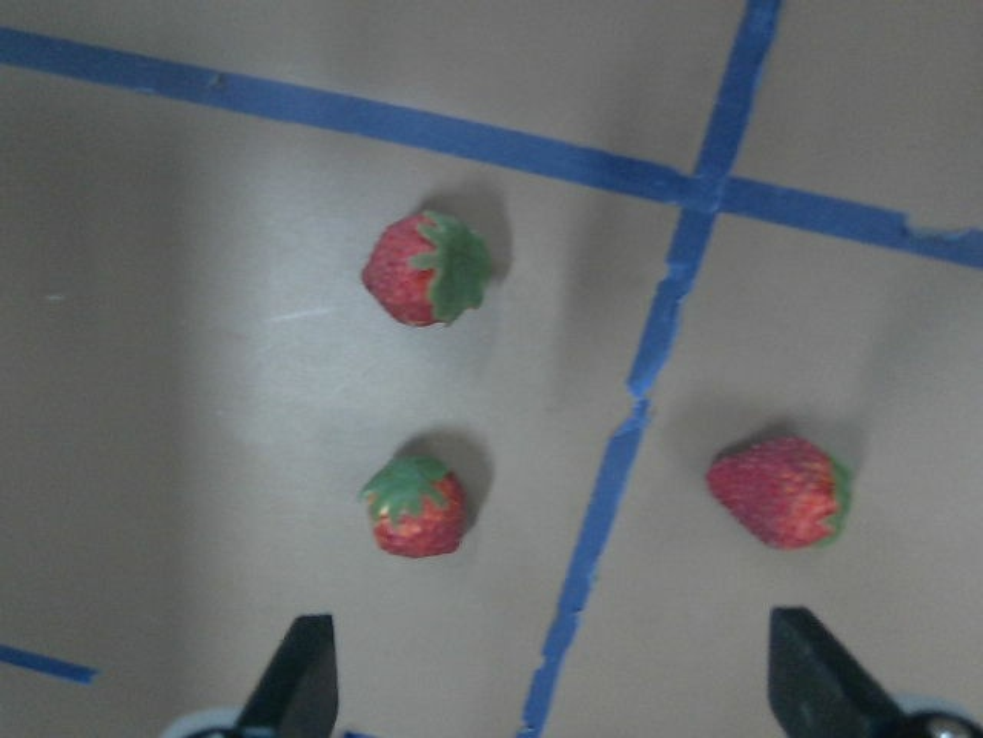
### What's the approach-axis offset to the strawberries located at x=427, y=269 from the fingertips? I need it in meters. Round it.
Roughly 0.03m.

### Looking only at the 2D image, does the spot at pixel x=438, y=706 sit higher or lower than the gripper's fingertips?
In the 2D image, the spot at pixel x=438, y=706 appears lower than the gripper's fingertips.

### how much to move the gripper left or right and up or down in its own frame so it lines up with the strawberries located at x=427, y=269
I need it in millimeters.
It's 29mm left and 81mm up.

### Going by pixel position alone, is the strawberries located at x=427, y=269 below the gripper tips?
No.

